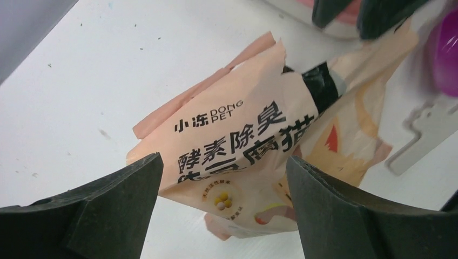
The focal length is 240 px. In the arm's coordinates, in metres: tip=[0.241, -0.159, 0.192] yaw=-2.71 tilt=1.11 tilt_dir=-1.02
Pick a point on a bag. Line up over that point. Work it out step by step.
Bag: at (233, 125)
Spot straight below the gripper: (235, 161)
Error right in the image ≈ -0.003 m
Error up in the image ≈ 0.029 m
Image right, in the arm's axes = (cos(yaw), sin(yaw)) = (cos(-2.71), sin(-2.71)) = (-0.908, -0.418)
Image up, in the arm's axes = (-sin(yaw), cos(yaw)) = (0.418, -0.908)
Move = error right × image right + error up × image up = -0.003 × (-0.908, -0.418) + 0.029 × (0.418, -0.908) = (0.015, -0.025) m
New position = tip + move = (0.241, -0.159) + (0.015, -0.025) = (0.256, -0.184) m
Distance to move = √(0.015² + (-0.025)²) = 0.029 m
Lined up already (within 0.02 m)? 0.029 ≥ 0.02, so no
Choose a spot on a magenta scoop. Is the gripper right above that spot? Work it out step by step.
Magenta scoop: at (443, 40)
Spot straight below the gripper: (235, 161)
Error right in the image ≈ 0.221 m
Error up in the image ≈ 0.147 m
Image right, in the arm's axes = (cos(yaw), sin(yaw)) = (cos(-2.71), sin(-2.71)) = (-0.908, -0.418)
Image up, in the arm's axes = (-sin(yaw), cos(yaw)) = (0.418, -0.908)
Move = error right × image right + error up × image up = 0.221 × (-0.908, -0.418) + 0.147 × (0.418, -0.908) = (-0.139, -0.226) m
New position = tip + move = (0.241, -0.159) + (-0.139, -0.226) = (0.102, -0.385) m
Distance to move = √((-0.139)² + (-0.226)²) = 0.265 m
Lined up (within 0.02 m)? 0.265 ≥ 0.02, so no
